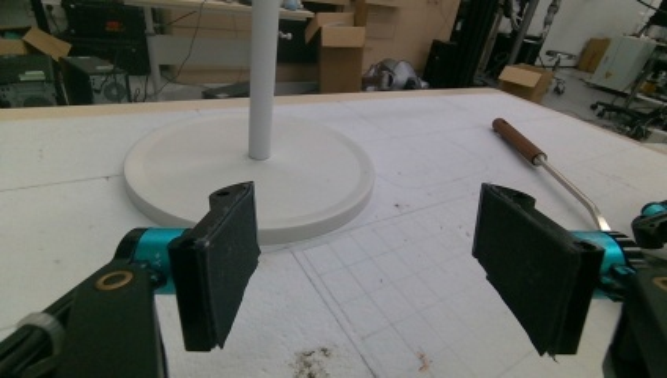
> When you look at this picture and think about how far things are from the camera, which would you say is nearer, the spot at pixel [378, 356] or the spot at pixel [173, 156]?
The spot at pixel [378, 356]
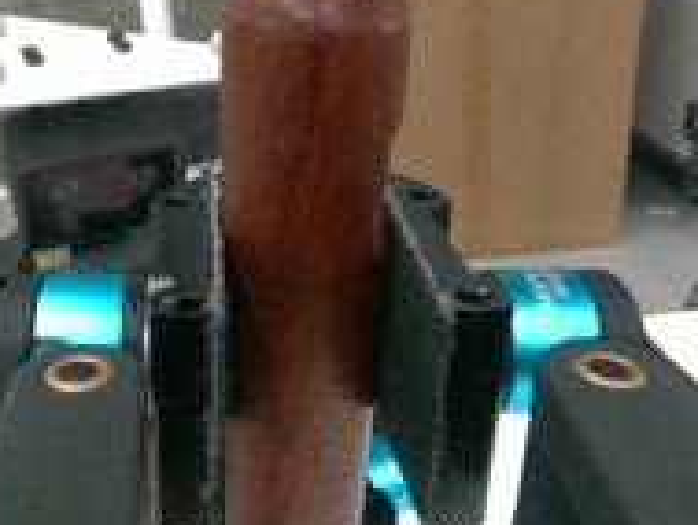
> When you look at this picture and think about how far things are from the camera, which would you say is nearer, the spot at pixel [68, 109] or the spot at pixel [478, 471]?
The spot at pixel [478, 471]
